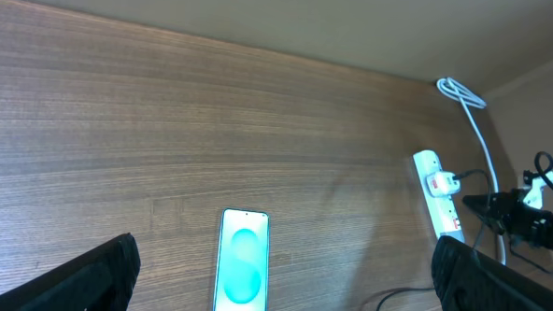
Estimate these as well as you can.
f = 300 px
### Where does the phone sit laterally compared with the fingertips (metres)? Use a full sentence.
The left-right offset of the phone with respect to the end effector is 0.063 metres left.

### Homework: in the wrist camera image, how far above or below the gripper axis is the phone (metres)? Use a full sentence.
From the hand camera's perspective, the phone is offset from the gripper centerline by 0.248 metres down.

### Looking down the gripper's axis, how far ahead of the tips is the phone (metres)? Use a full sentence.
Depth-wise, along the approach, the phone lies in front of the fingers by 0.225 metres.

